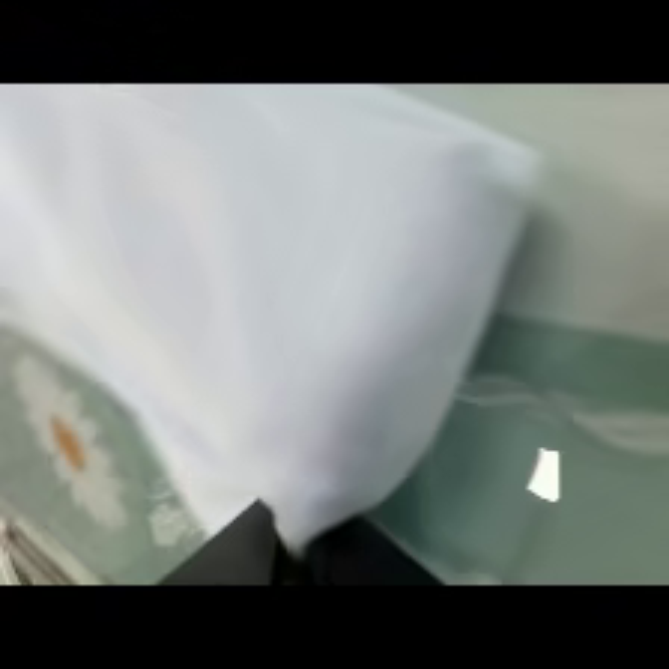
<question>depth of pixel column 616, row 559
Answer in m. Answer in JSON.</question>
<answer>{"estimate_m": 0.16}</answer>
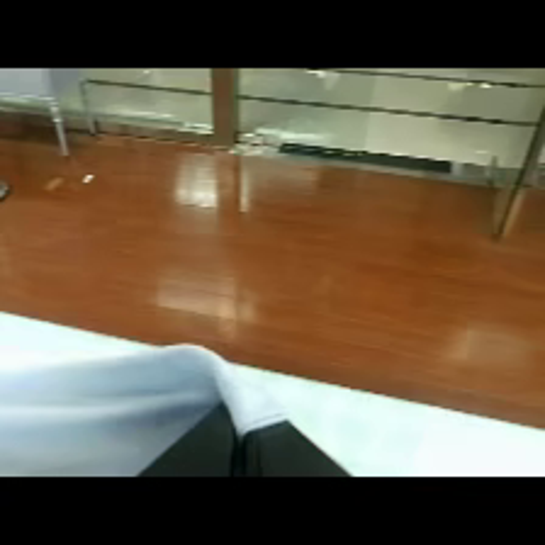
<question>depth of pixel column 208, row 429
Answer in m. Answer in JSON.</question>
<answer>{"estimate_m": 0.16}</answer>
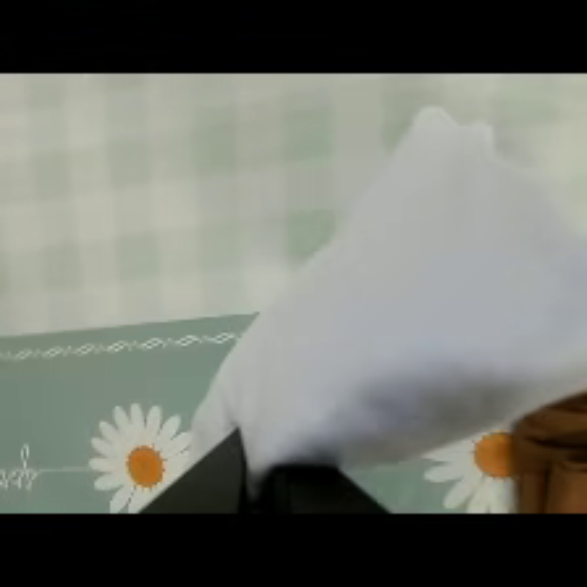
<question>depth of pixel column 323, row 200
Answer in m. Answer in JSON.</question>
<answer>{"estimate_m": 0.50}</answer>
